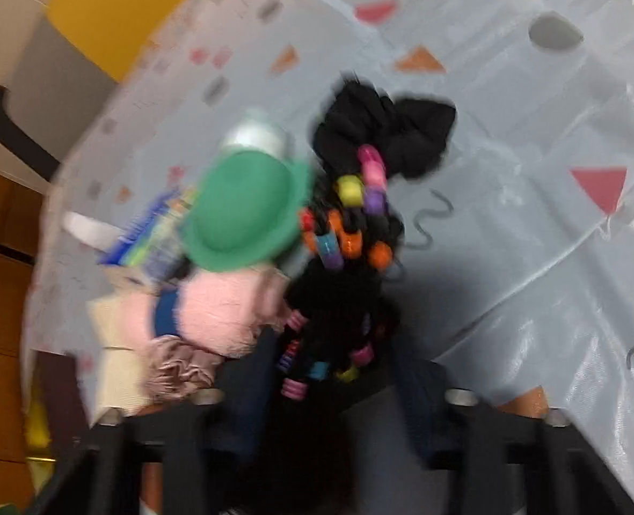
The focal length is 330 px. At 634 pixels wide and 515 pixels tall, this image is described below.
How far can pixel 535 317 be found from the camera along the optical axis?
9.8 centimetres

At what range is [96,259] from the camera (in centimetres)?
31.3

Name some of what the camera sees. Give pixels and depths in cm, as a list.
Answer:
- green hat [243, 216]: 14.9 cm

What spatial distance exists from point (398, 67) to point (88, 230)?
236 millimetres

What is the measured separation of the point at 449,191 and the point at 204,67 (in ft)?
1.023

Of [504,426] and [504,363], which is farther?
[504,363]

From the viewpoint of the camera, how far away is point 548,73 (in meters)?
0.107

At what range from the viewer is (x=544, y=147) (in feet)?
0.354

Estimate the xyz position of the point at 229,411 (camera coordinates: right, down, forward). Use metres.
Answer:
(-0.022, 0.038, 0.074)

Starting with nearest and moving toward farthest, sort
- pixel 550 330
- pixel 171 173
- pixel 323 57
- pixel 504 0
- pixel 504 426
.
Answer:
pixel 504 426
pixel 550 330
pixel 504 0
pixel 323 57
pixel 171 173

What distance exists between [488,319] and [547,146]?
0.250 ft

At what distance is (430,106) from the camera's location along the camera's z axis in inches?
4.84

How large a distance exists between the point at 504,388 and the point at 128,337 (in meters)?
0.204

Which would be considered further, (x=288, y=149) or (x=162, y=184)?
(x=162, y=184)

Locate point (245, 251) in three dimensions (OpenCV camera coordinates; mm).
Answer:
(-33, -3, 147)

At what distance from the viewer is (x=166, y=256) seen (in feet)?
0.570

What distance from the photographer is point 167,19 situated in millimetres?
585

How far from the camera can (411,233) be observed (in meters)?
0.135
